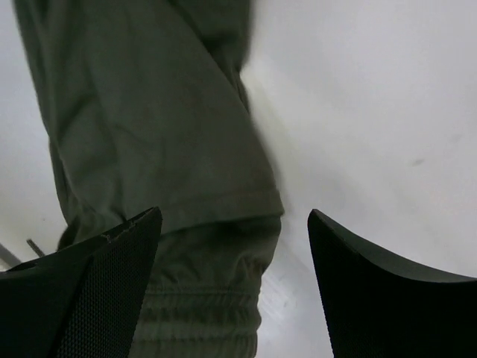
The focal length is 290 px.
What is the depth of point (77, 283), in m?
0.08
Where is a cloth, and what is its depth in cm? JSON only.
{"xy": [141, 95], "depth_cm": 21.6}
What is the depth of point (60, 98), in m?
0.23
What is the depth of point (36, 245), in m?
0.28
